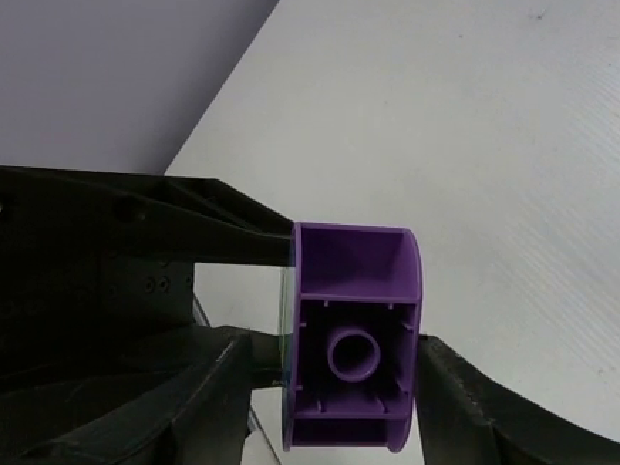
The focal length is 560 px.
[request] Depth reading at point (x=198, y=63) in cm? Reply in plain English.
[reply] From where the picture was taken, point (x=198, y=63) is about 69 centimeters away.
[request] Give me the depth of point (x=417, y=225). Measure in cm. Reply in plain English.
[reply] Measured from the camera, point (x=417, y=225) is 45 centimeters away.
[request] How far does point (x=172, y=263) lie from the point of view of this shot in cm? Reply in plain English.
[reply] From the viewpoint of this photo, point (x=172, y=263) is 22 centimeters away.
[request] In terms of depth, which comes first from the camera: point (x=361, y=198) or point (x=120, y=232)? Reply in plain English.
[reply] When point (x=361, y=198) and point (x=120, y=232) are compared by distance to the camera, the closer is point (x=120, y=232).
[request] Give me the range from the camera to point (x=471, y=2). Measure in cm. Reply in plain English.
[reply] The camera's distance to point (x=471, y=2) comes out to 47 centimeters.
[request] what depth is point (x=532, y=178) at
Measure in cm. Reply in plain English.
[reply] The depth of point (x=532, y=178) is 40 centimeters.
